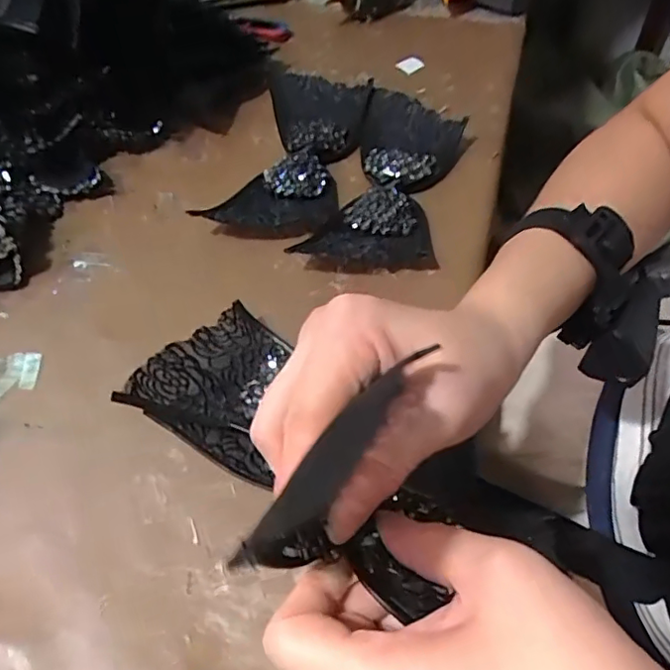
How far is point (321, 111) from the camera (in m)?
0.487
